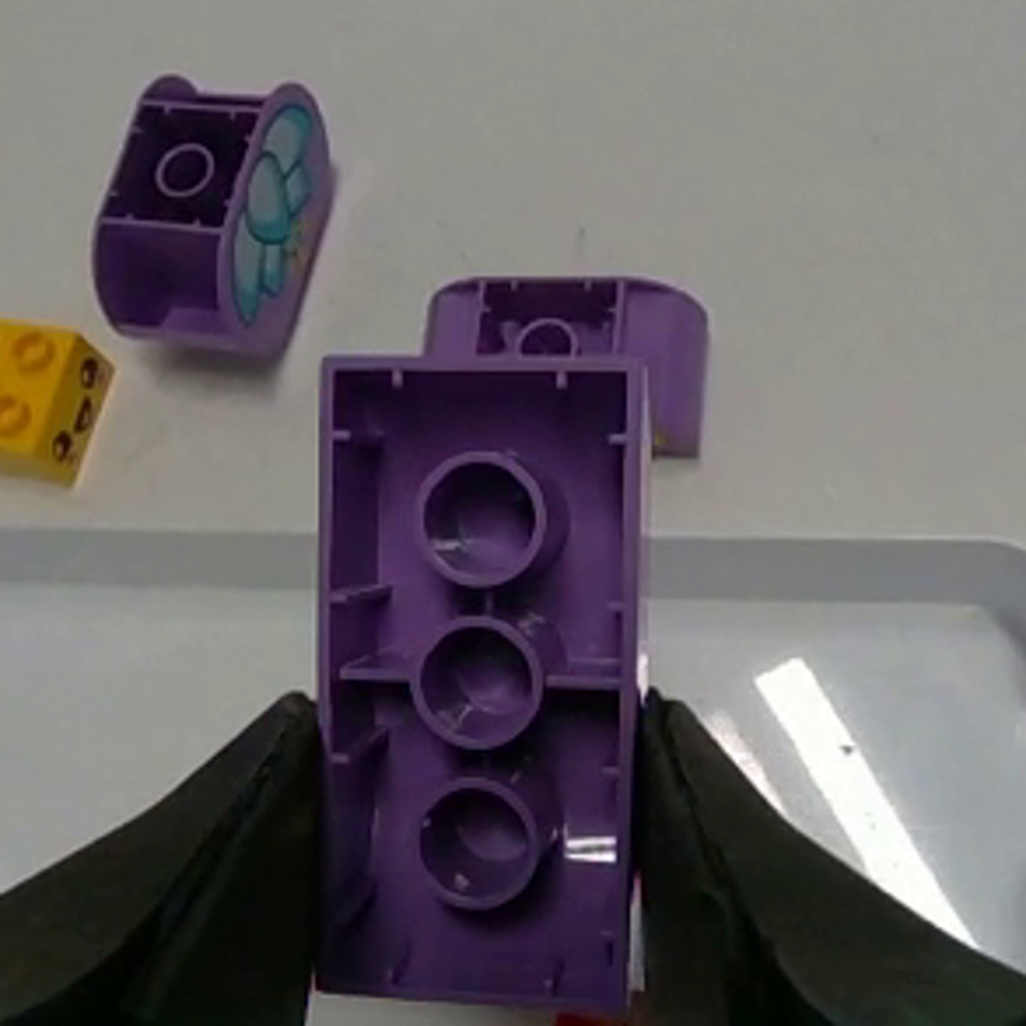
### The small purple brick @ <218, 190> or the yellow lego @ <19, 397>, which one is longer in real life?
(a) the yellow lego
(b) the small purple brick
b

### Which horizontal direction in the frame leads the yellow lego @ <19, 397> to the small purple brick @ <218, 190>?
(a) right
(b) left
a

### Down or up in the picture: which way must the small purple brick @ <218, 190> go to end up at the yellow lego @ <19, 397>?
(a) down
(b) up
a

